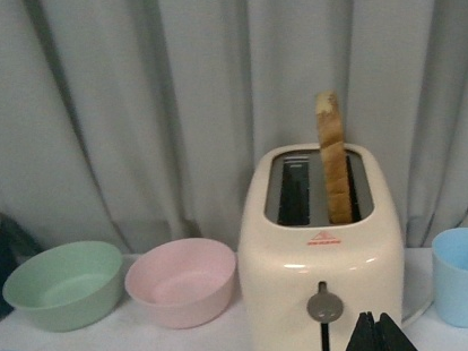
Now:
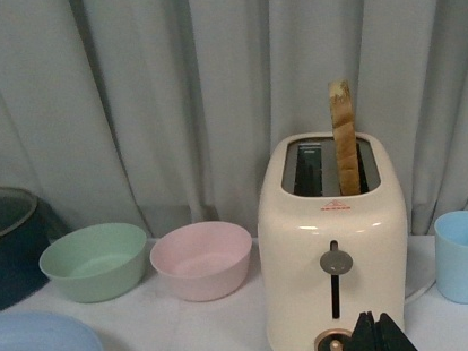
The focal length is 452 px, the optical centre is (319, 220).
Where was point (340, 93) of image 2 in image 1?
[328, 109]
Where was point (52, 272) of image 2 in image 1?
[17, 301]
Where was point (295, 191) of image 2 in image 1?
[280, 218]
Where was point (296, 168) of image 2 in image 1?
[281, 187]
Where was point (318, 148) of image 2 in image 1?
[305, 162]
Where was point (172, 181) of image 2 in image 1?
[148, 196]
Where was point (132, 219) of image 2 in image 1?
[107, 235]
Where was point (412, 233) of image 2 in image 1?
[406, 246]
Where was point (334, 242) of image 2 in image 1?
[322, 283]
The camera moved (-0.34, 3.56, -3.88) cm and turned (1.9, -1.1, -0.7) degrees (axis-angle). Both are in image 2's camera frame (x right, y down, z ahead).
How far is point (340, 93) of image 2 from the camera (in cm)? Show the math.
In image 1: (328, 109)
Lens distortion: small
Without the rotation = (328, 109) rotated by (-1.9, 1.1, 0.7) degrees = (338, 125)
Shift in y = 125 - 93 = 32 px
Pixels from centre = 125 - 220 = -95 px
Depth = (focal length · move down - pixels from centre · move ahead) / shift = (452 · 3.56 - (-95) · (-3.88)) / 32 = (1609.12 - 368.6) / 32 = 1240.52 / 32 = 38.8 cm
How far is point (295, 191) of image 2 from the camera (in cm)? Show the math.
In image 1: (280, 218)
Lens distortion: small
Without the rotation = (280, 218) rotated by (-1.9, 1.1, 0.7) degrees = (289, 233)
Shift in y = 233 - 191 = 42 px
Pixels from centre = 233 - 220 = 13 px
Depth = (focal length · move down - pixels from centre · move ahead) / shift = (452 · 3.56 - 13 · (-3.88)) / 42 = (1609.12 - (-50.44)) / 42 = 1659.56 / 42 = 39.5 cm
